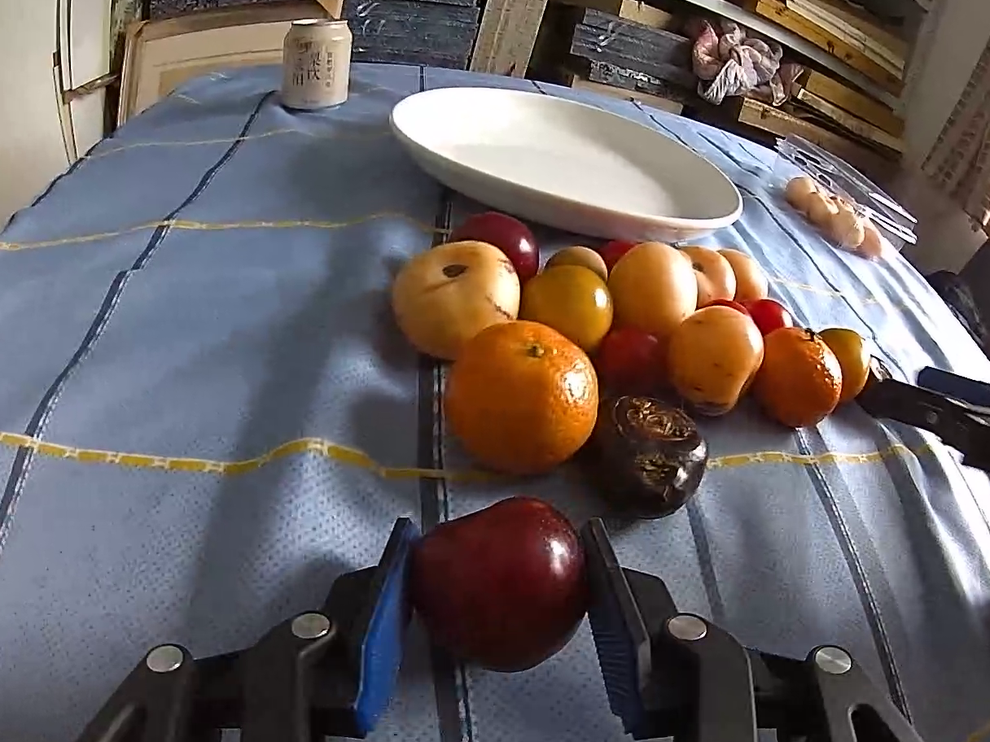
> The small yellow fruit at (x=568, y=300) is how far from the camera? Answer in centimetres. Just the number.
18.2
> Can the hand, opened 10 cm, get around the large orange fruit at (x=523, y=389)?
Yep.
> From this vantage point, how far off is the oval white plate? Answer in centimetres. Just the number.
35.9
